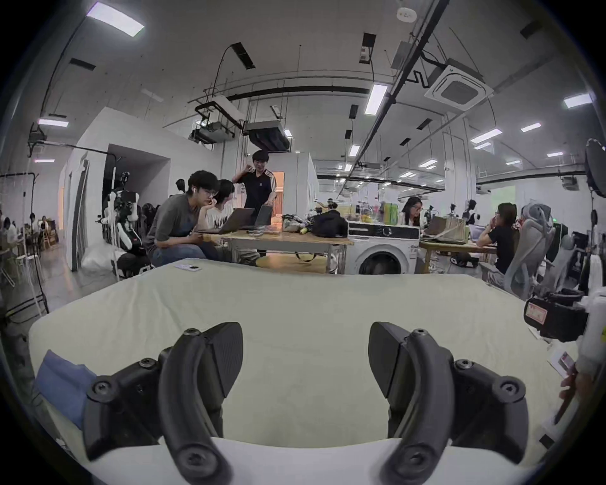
How far back from the lens is the surface at x=389, y=149?
A: 7.2 m
B: 29.8 m
C: 14.7 m
Answer: A
What is the depth value of the surface at x=433, y=286?
A: 2.7 m
B: 5.1 m
C: 1.4 m
D: 0.8 m
Answer: D
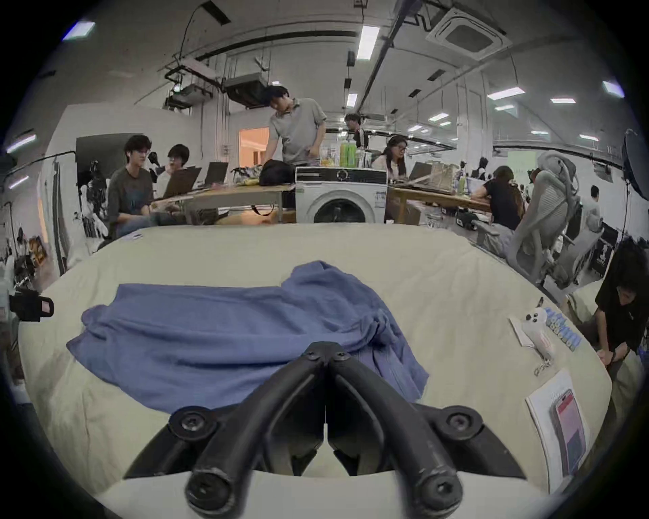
How far back from the lens is the surface at x=347, y=207?
A: 0.6 m
B: 0.9 m
C: 1.2 m
Answer: C
What is the depth value of the surface at x=463, y=281?
A: 0.4 m
B: 1.6 m
C: 0.8 m
D: 0.2 m
Answer: A
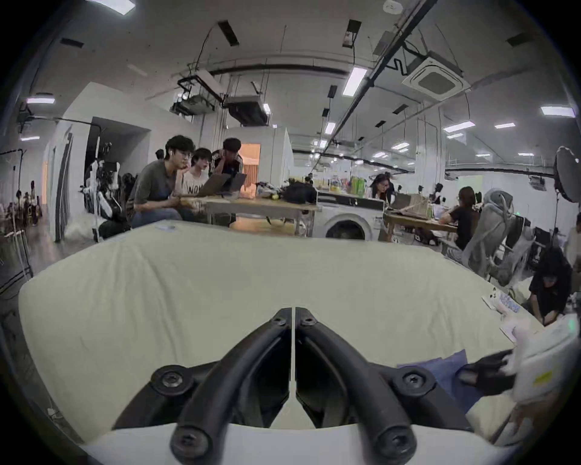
How far back from the lens is the surface at x=250, y=272?
A: 1.2 m
B: 1.8 m
C: 0.8 m
D: 0.5 m
Answer: D
What is the depth value of the surface at x=206, y=217?
A: 1.4 m
B: 0.3 m
C: 2.9 m
D: 0.6 m
Answer: A
